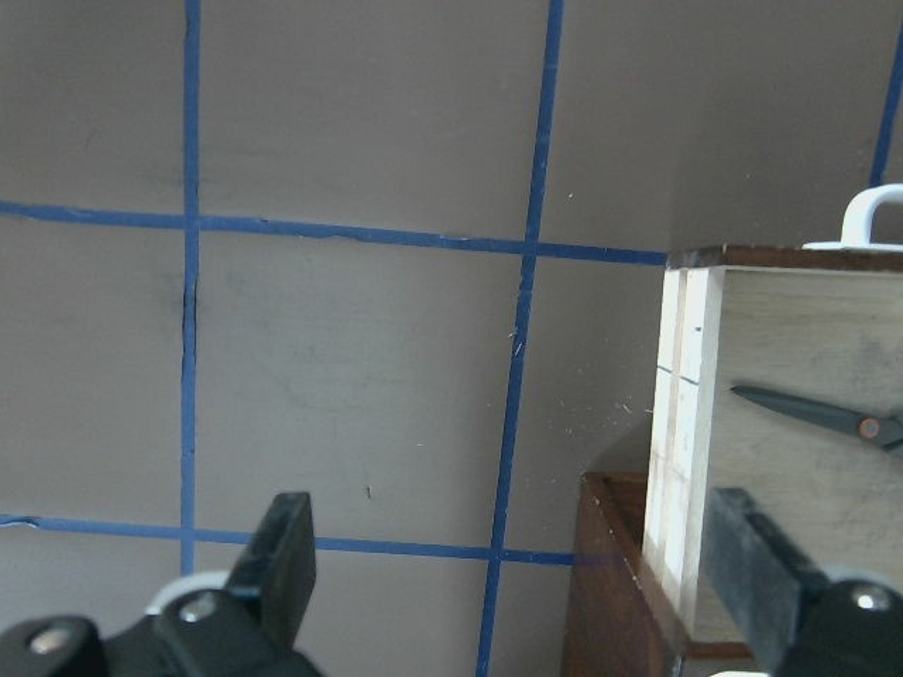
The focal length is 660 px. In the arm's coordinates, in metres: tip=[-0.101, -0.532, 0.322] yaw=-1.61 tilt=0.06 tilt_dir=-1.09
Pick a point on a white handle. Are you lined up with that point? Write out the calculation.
White handle: pixel (861, 212)
Spot straight below the gripper: (465, 312)
Gap right in the image ≈ 0.192 m
Gap up in the image ≈ 0.067 m
Image right, in the arm's axes = (cos(yaw), sin(yaw)) = (cos(-1.61), sin(-1.61)) = (-0.039, -0.999)
Image up, in the arm's axes = (-sin(yaw), cos(yaw)) = (0.999, -0.039)
Move = gap right × image right + gap up × image up = 0.192 × (-0.039, -0.999) + 0.067 × (0.999, -0.039) = (0.059, -0.194) m
New position = tip + move = (-0.101, -0.532) + (0.059, -0.194) = (-0.042, -0.726) m
Length of the move = √(0.059² + (-0.194)²) = 0.203 m
Lined up (within 0.02 m)? 0.203 ≥ 0.02, so no
